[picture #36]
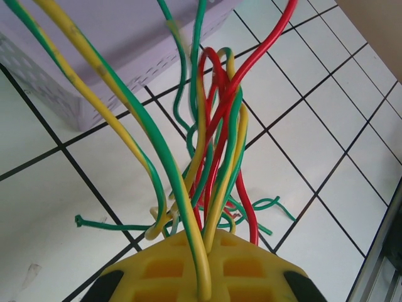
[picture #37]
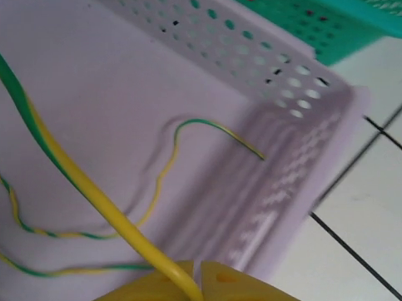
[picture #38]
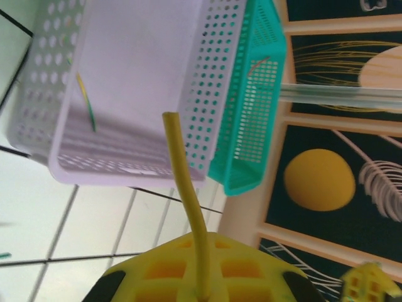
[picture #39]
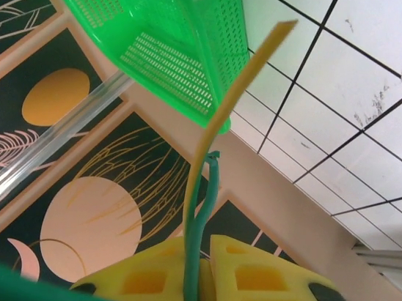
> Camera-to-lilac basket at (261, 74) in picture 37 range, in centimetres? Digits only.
25.0
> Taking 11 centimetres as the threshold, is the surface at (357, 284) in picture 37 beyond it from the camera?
yes
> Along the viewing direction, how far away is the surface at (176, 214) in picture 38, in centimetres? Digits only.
48.5
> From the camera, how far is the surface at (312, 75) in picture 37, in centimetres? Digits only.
21.7
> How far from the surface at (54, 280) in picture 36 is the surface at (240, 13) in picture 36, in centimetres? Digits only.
38.7
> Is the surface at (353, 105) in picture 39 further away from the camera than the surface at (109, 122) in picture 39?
no
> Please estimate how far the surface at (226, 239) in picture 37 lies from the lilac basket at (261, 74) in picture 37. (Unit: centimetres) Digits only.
12.7
